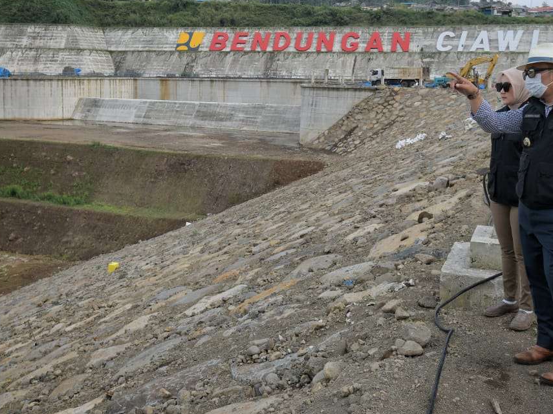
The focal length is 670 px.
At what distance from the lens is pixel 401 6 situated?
75.8 meters

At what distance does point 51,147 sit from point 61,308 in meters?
15.6

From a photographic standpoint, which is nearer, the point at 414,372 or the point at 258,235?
the point at 414,372

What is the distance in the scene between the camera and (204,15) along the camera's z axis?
55403mm

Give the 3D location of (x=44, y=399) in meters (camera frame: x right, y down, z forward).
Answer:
(-2.22, 1.84, 6.39)

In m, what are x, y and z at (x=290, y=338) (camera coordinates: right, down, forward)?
(0.11, 1.06, 5.35)

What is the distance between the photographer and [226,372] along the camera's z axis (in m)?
5.10

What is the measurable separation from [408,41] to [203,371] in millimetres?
38483

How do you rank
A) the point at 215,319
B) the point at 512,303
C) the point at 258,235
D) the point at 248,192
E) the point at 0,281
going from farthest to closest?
the point at 248,192, the point at 0,281, the point at 258,235, the point at 215,319, the point at 512,303

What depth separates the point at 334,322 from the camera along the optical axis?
5.36m

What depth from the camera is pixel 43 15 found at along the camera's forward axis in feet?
172

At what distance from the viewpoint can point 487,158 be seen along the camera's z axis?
1071 cm

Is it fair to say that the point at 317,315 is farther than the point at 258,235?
No

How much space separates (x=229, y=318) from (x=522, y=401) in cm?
343

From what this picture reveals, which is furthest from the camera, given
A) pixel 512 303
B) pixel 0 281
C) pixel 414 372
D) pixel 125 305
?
pixel 0 281

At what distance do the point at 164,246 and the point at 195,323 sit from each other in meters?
7.94

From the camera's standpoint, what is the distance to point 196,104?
36.0 metres

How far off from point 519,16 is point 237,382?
5915 cm

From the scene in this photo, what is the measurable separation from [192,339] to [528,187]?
359cm

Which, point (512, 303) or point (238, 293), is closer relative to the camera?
point (512, 303)

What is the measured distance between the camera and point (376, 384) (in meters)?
3.98

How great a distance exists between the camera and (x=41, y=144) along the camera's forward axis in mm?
25377

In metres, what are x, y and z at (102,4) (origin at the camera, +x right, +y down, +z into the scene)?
(-14.46, -16.88, 55.94)
